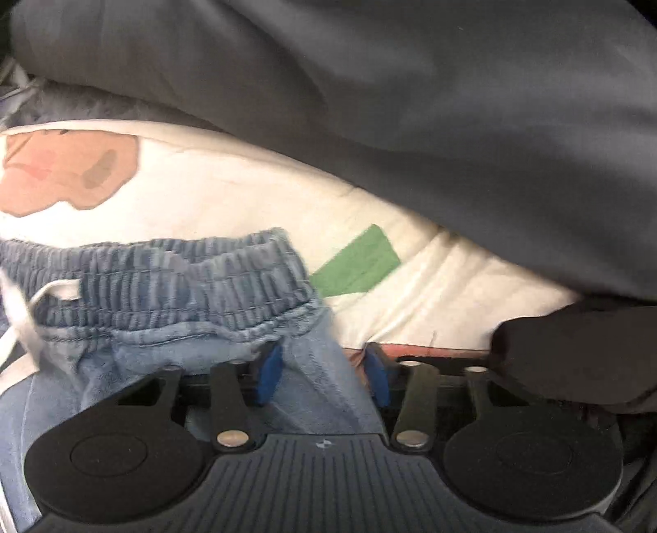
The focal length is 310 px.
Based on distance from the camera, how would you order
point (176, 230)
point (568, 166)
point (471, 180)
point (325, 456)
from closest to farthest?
point (325, 456), point (568, 166), point (471, 180), point (176, 230)

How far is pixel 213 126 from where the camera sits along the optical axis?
0.614ft

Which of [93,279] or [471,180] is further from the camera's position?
[471,180]

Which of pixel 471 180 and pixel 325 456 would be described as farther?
pixel 471 180

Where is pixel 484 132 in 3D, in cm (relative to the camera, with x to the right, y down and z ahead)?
(7.3, -7.0, 11.7)

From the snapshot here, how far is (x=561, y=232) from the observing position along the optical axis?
0.12 metres

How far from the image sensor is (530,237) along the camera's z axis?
0.449 feet

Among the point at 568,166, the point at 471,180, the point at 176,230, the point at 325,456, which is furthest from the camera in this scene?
the point at 176,230

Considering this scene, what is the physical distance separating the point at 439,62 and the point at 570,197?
8.6 centimetres

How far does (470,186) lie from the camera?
14.4 centimetres

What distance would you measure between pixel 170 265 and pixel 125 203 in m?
0.09

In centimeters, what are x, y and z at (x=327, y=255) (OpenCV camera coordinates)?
(0.0, -1.4, 16.9)

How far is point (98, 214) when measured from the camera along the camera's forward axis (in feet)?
0.53

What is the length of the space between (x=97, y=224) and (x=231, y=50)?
0.462ft

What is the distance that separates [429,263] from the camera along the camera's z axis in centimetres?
16.7

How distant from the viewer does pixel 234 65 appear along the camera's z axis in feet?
0.47

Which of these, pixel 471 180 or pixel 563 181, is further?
pixel 471 180

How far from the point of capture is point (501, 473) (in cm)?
4.2

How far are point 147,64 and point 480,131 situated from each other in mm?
224

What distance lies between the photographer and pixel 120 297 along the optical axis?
113mm

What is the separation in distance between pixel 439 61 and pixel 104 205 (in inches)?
8.46

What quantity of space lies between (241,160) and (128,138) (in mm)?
101

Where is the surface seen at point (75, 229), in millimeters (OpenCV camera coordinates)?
(-176, -36, 156)
